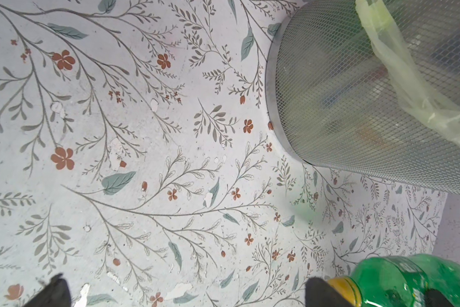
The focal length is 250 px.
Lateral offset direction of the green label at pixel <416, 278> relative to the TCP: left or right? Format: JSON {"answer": "right"}
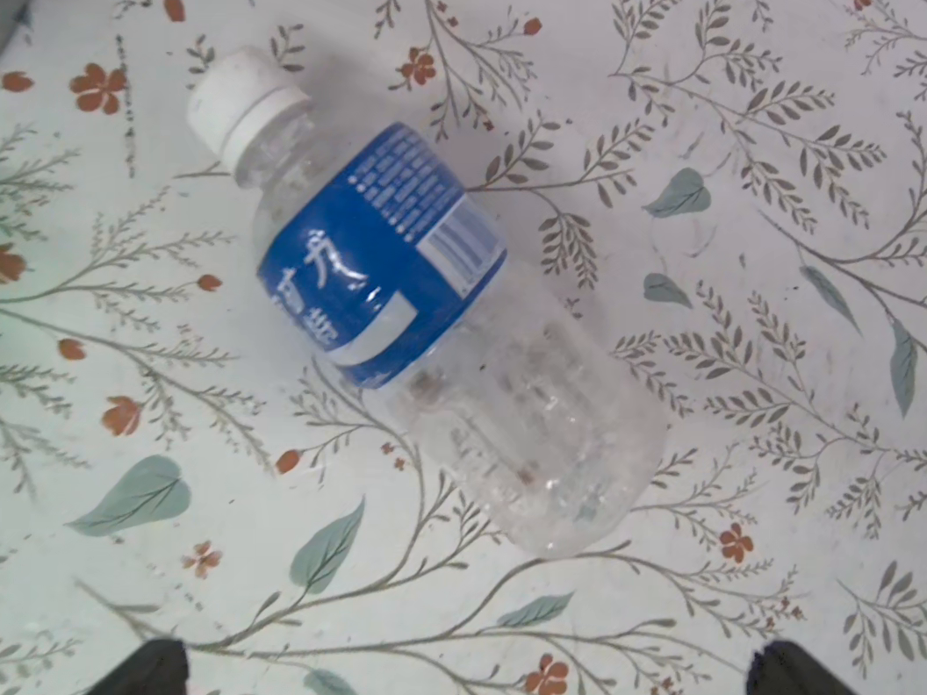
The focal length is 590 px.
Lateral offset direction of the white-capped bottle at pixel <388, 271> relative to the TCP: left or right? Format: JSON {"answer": "left"}
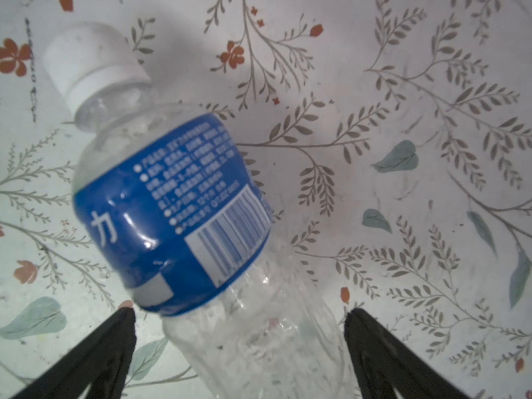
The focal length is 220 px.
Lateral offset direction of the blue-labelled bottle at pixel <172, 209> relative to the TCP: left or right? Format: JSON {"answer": "left"}
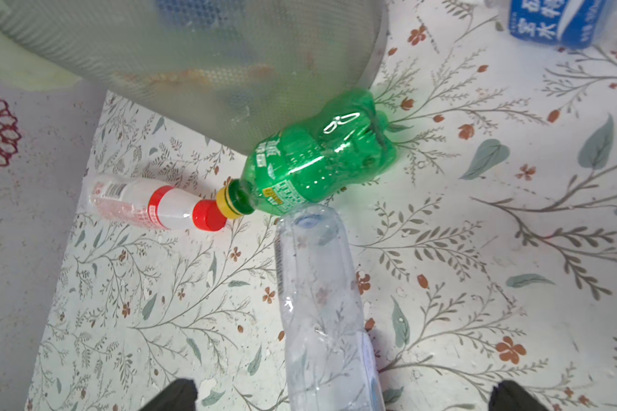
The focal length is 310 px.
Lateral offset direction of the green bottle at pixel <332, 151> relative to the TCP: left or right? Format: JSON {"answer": "left"}
